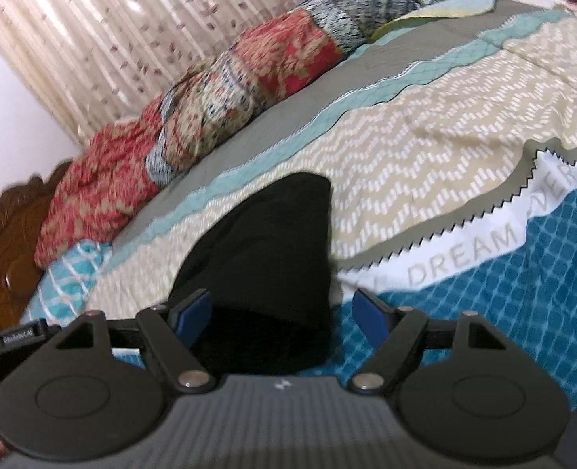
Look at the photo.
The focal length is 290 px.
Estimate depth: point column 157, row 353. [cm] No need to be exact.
~7cm.
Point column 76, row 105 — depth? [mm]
~1204mm.
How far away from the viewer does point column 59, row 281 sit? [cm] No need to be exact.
~75cm.
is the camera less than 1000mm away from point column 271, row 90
Yes.
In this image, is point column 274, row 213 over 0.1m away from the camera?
Yes.
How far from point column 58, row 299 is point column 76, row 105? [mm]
~1150mm.
